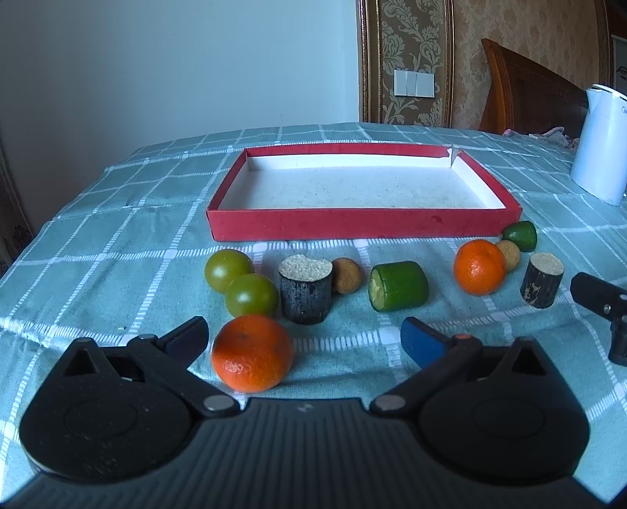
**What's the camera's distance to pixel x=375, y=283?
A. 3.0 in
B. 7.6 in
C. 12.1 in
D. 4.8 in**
B. 7.6 in

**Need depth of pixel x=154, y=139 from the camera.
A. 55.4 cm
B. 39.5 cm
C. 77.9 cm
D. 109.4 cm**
C. 77.9 cm

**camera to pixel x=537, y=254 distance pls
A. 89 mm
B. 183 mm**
B. 183 mm

